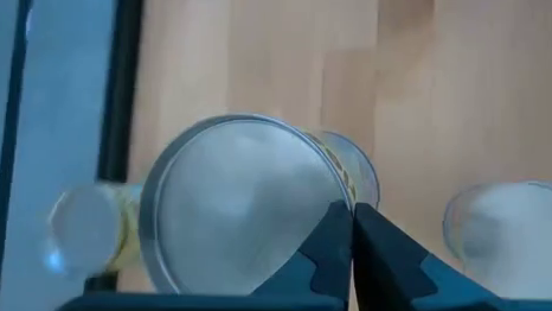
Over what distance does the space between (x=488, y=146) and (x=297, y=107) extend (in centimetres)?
16.1

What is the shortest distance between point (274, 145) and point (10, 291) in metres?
1.732

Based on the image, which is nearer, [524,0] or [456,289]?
[456,289]

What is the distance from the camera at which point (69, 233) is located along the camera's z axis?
11.23 inches

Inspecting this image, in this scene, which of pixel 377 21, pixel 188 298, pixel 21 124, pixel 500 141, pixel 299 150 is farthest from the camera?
pixel 21 124

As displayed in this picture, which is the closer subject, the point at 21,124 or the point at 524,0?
the point at 524,0

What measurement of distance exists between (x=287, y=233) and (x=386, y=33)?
0.257 meters

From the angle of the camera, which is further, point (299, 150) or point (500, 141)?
point (500, 141)

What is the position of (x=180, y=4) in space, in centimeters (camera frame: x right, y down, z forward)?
(-9.4, -15.2, 39.3)

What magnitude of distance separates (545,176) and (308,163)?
0.247 m

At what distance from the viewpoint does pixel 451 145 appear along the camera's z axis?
29.5 centimetres

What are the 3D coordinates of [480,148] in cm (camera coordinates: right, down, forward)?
(16.1, -0.5, 28.7)

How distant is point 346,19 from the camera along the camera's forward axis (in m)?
0.335

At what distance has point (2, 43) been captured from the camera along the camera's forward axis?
1.652 m

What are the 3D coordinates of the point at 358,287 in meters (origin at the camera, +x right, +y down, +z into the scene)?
(0.020, 0.032, 0.091)

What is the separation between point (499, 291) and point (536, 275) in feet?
0.067

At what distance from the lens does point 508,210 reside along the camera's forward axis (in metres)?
0.196

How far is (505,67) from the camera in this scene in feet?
0.942

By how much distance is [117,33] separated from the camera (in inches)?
15.68

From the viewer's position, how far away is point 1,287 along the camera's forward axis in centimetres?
148.4

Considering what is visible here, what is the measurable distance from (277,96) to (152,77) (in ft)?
0.442

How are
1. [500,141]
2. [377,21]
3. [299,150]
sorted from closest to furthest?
1. [299,150]
2. [500,141]
3. [377,21]

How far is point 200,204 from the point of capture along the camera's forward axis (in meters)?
0.128
